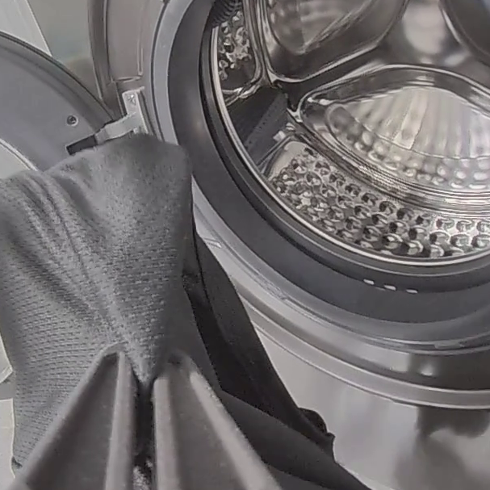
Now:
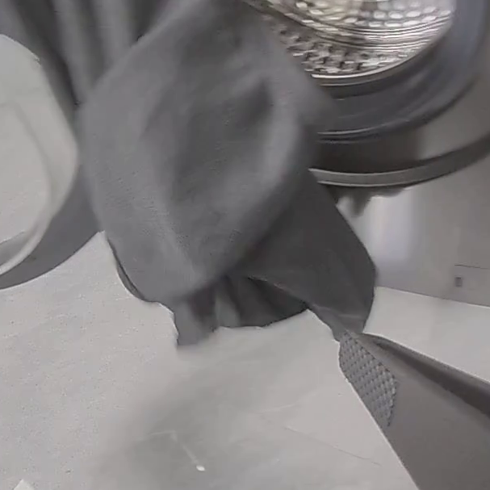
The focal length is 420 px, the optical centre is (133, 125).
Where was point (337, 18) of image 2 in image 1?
[395, 168]
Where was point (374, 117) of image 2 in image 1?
[422, 328]
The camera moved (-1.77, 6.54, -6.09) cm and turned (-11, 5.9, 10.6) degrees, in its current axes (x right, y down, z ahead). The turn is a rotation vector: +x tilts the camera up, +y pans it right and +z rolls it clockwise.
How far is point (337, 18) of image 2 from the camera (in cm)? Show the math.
Same point in image 1: (395, 168)
Lens distortion: too large to triangulate
Depth by eye ≈ 58.5 cm
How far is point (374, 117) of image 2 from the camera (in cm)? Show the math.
Same point in image 1: (422, 328)
Lens distortion: too large to triangulate
Depth by eye ≈ 35.4 cm
